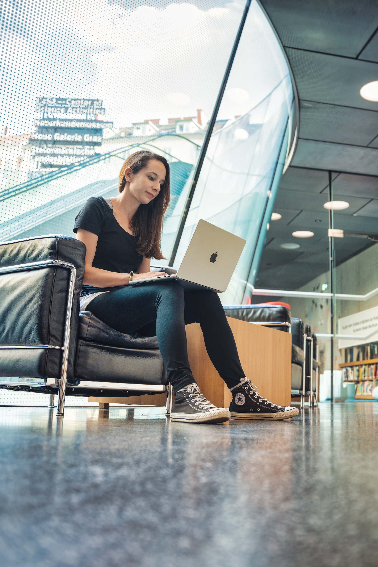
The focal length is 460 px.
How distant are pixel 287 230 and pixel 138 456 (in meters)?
7.76

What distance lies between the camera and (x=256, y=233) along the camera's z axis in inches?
248

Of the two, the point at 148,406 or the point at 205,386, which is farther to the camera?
the point at 148,406

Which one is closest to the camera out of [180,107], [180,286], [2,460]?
[2,460]

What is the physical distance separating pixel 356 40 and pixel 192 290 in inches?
159

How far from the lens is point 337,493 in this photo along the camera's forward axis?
1.63 feet

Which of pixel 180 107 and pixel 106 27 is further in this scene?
pixel 180 107

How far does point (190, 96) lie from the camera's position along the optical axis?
426 cm

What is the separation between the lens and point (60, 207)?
327cm

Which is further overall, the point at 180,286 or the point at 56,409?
the point at 56,409

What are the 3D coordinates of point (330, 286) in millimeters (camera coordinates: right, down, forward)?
(2415, 59, 7844)

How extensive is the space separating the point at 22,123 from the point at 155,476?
9.37 feet

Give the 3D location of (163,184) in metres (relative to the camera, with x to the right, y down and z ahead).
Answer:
(-0.13, -0.50, 2.32)

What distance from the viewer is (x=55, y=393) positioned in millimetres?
1790

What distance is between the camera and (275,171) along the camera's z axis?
21.3 feet

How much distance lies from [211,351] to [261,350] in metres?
0.84

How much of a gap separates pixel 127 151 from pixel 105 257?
1.97m

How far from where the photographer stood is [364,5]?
4.20 meters

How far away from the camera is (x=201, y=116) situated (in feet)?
14.5

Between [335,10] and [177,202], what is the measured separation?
2322 millimetres

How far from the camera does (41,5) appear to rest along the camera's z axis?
298 cm

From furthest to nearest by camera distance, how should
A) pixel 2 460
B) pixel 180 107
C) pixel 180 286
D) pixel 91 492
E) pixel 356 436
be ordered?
pixel 180 107, pixel 180 286, pixel 356 436, pixel 2 460, pixel 91 492

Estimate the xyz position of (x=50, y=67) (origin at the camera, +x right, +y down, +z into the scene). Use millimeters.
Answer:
(-924, -1440, 3051)
